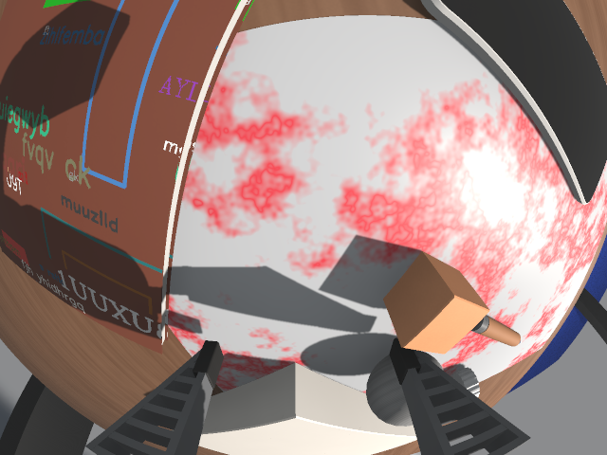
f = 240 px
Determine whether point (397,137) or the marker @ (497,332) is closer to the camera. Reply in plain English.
Comparing point (397,137) with the marker @ (497,332), the nearer to the camera is point (397,137).

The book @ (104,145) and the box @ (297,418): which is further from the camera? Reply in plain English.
Between the book @ (104,145) and the box @ (297,418), the object deeper in the scene is the box.

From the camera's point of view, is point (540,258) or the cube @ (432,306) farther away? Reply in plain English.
Of the cube @ (432,306) and point (540,258), the one with the larger depth is point (540,258).

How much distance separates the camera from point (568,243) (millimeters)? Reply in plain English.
The distance between the lens and point (568,243) is 89 millimeters.

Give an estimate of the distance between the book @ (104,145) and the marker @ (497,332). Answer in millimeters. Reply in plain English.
A string stretched from the book @ (104,145) to the marker @ (497,332) would measure 201 millimeters.

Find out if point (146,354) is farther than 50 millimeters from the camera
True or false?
true

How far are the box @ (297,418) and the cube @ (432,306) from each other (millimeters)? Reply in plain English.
The real-world distance between the box @ (297,418) and the cube @ (432,306) is approximately 79 millimeters.

